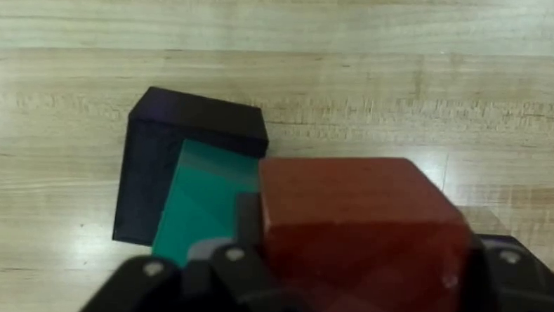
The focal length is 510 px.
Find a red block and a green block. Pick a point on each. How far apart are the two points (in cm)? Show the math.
Red block: at (359, 212), depth ≈ 13.2 cm
Green block: at (206, 192), depth ≈ 20.0 cm
Gap in the image plane ≈ 4.5 cm
Depth gap = 20.0 − 13.2 = 6.8 cm
Straight-line distance = √(gap in the image plane² + depth gap²) = √(4.5² + 6.8²) = 8.2 cm
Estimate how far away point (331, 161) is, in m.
0.165
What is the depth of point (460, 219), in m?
0.131
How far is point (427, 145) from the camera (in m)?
0.312
